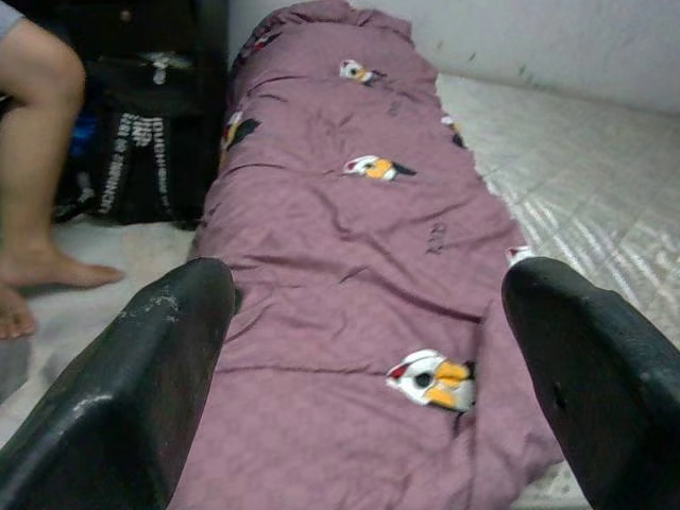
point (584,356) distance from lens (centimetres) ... 7.0
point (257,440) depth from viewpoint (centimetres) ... 36.0
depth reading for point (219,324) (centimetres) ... 9.5
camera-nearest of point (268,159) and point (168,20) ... point (268,159)
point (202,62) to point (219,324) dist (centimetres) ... 109.4
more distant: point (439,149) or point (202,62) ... point (202,62)
